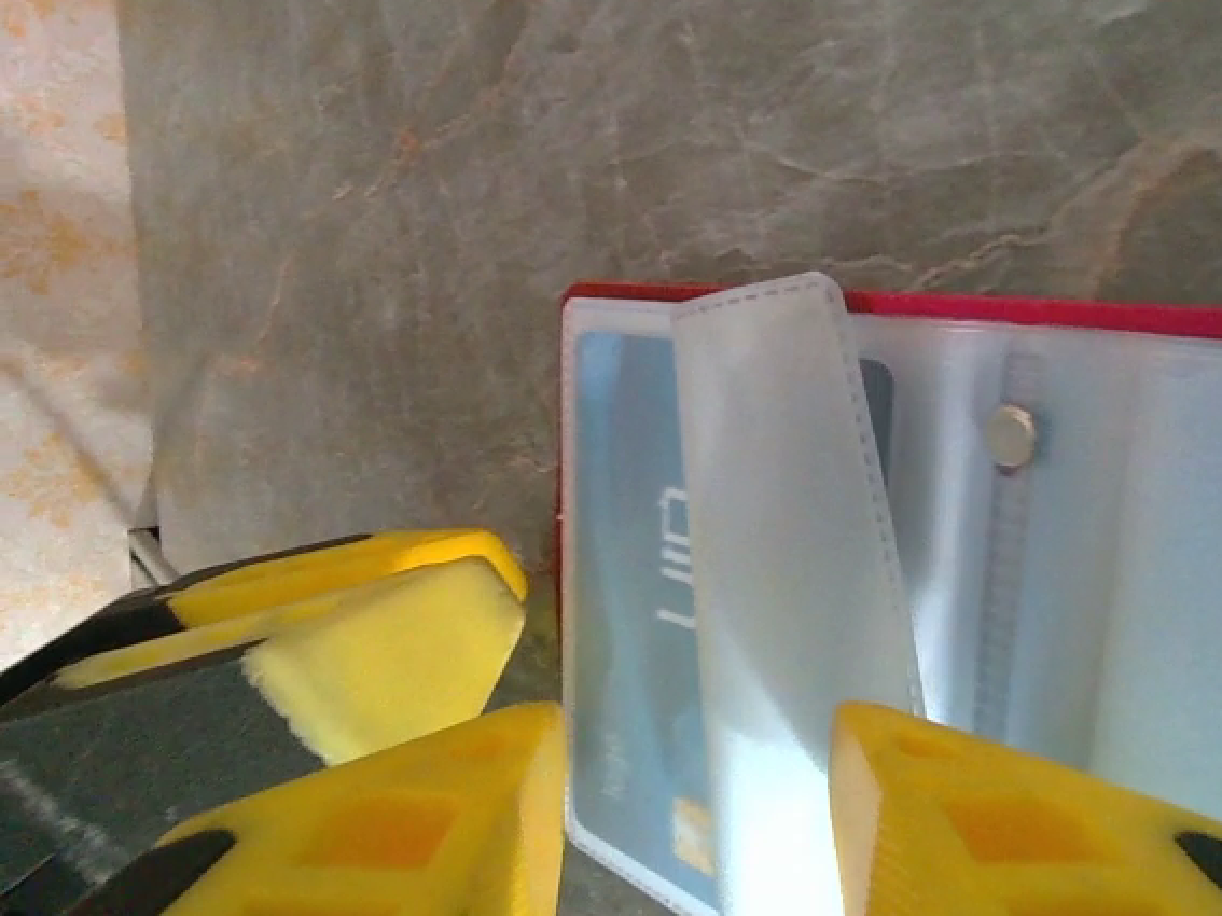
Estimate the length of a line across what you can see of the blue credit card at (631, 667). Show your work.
True size ≈ 8.9 cm
Edges: (613, 333), (644, 886)
Apparent size = sqrt((644 - 613)^2 + (886 - 333)^2) = 554 px
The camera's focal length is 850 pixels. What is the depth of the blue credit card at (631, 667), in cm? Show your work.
Depth = focal length * true size / apparent size = 850 * 8.9 / 554 = 13.7 cm
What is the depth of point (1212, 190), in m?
0.080
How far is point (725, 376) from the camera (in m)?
0.100
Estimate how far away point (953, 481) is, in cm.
9.5
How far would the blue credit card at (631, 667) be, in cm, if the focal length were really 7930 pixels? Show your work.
Depth = focal length * true size / apparent size = 7930 * 8.9 / 554 = 127.4 cm
